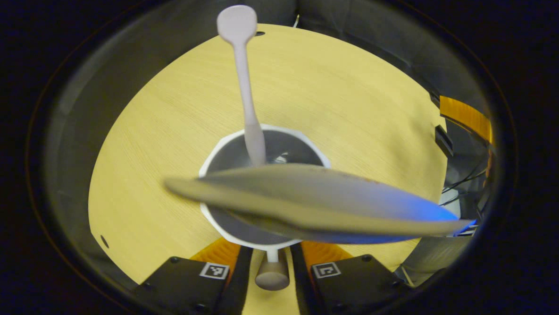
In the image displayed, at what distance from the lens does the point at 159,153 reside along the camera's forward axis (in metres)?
0.21

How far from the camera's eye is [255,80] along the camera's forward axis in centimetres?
27.0

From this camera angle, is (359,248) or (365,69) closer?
(359,248)

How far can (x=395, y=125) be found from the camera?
10.13 inches

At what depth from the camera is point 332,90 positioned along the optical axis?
27.3 cm

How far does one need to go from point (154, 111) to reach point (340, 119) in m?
0.39

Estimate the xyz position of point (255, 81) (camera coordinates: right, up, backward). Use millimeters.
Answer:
(-45, 174, -268)

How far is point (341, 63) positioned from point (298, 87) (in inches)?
7.64

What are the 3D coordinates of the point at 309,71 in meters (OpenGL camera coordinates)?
(0.069, 0.218, -0.283)

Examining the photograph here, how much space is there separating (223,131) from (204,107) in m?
0.07

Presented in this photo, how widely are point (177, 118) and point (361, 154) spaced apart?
349 millimetres

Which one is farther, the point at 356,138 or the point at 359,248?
the point at 356,138

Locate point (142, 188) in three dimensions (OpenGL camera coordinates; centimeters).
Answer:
(-25.9, -6.3, -19.1)

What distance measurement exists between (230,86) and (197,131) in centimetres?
11.8

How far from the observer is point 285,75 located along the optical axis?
27.5cm

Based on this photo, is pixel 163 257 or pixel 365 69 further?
pixel 365 69

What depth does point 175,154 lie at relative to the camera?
212 millimetres

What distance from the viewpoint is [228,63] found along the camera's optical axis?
26.9cm

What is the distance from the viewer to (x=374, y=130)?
0.26 meters

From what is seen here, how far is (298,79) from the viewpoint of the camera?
0.27m

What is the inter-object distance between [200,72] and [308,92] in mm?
253
